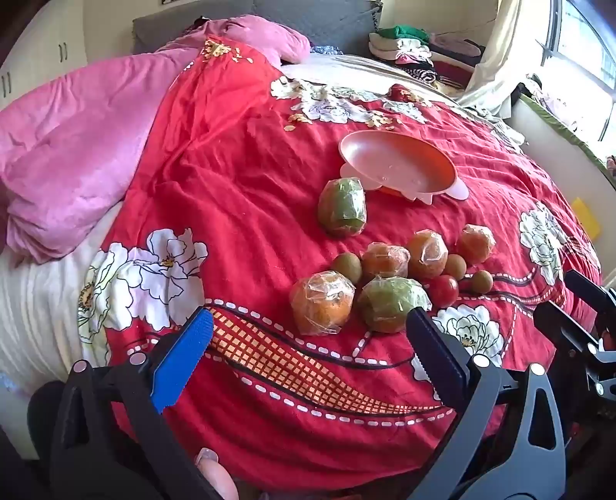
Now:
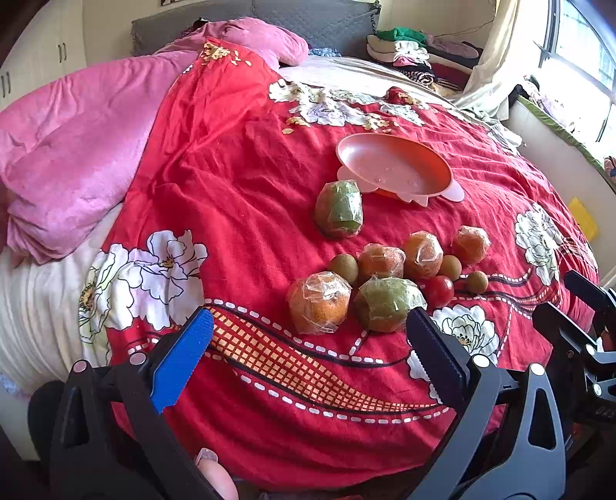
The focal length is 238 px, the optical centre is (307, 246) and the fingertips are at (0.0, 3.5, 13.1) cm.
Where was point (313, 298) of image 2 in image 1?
[315, 298]
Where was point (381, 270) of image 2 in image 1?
[385, 269]
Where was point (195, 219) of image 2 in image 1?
[195, 217]
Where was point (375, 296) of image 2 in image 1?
[379, 296]
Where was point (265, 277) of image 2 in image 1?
[267, 277]
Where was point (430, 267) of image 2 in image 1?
[435, 267]
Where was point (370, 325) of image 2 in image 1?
[374, 326]
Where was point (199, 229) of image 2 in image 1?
[200, 227]
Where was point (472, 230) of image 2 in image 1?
[477, 229]
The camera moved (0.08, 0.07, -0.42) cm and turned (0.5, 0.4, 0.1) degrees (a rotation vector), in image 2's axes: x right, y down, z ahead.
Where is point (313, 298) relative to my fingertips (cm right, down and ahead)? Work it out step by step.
Match in image 1: (315, 298)
Lens distortion: small
With the camera's turn undone = (315, 298) rotated by (-0.5, -0.4, -0.1) degrees = (313, 300)
Shift in y = 300 − 298 = 2 px, too small to triangulate
Estimated depth ≈ 14.6 cm
Right of the camera = (x − centre x) × depth ÷ focal length = (313 − 307) × 14.6 ÷ 238 = 0.4 cm
Down from the camera = (y − centre y) × depth ÷ focal length = (298 − 246) × 14.6 ÷ 238 = 3.2 cm
From the fingertips = (right, down, depth) − fingertips = (0.4, 3.2, 14.6) − (0.0, 3.5, 13.1) = (0.4, -0.3, 1.5) cm
Is that point where the fingertips would close? no
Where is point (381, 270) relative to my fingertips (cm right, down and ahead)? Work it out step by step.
Match in image 1: (385, 269)
Lens distortion: small
With the camera's turn undone = (385, 269) rotated by (-0.5, -0.4, -0.1) degrees = (383, 271)
Shift in x = 383 − 381 = 2 px, too small to triangulate
Estimated depth ≈ 17.6 cm
Right of the camera ≈ 5.7 cm
Down from the camera ≈ 1.9 cm
From the fingertips = (right, down, depth) − fingertips = (5.7, 1.9, 17.6) − (0.0, 3.5, 13.1) = (5.7, -1.6, 4.5) cm
Is that point where the fingertips would close? no
